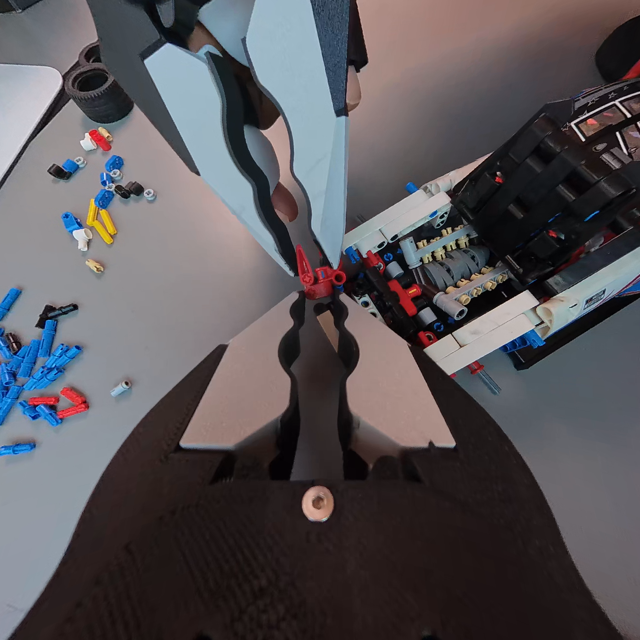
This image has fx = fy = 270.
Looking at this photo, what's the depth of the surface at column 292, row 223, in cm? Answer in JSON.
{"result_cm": 19.6}
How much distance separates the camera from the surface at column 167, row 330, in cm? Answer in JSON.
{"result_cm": 17.5}
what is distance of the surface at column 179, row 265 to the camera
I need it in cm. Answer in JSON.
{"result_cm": 19.0}
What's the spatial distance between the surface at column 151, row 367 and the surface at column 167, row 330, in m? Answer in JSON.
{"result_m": 0.025}
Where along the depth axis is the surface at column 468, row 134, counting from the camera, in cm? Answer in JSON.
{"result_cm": 21.7}
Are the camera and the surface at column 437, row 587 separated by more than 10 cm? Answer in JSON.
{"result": false}
